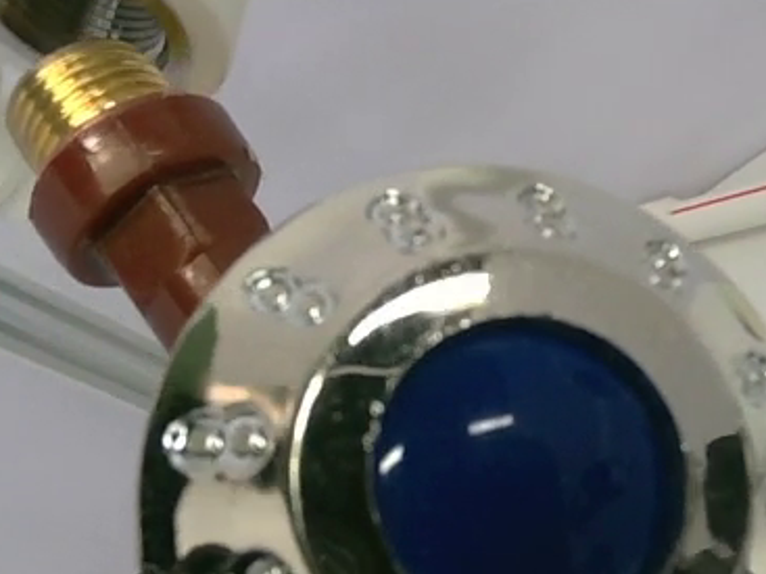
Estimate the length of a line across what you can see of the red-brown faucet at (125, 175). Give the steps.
Physical span ~ 2.7 cm
Edges: (57, 257), (195, 94)
Span in pixels = sqrt((195 - 57)**2 + (257 - 94)**2) = 214 px
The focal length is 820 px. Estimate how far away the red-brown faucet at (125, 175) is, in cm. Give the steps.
Depth = focal length * physical span / span in pixels = 820 * 2.7 / 214 = 10.3 cm
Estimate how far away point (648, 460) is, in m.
0.071
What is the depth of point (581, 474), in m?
0.070
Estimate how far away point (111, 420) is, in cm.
48.6
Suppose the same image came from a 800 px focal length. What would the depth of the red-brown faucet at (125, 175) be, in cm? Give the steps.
Depth = focal length * physical span / span in pixels = 800 * 2.7 / 214 = 10.1 cm
